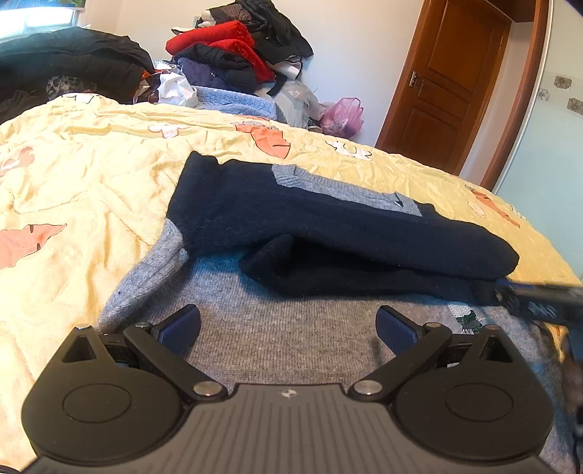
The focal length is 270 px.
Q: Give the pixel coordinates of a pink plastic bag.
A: (344,117)
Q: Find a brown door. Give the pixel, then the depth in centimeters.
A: (447,80), 172.5 cm
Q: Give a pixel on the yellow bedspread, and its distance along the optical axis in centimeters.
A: (91,171), 22.5 cm
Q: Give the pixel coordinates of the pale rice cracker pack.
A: I can't see the pale rice cracker pack here.
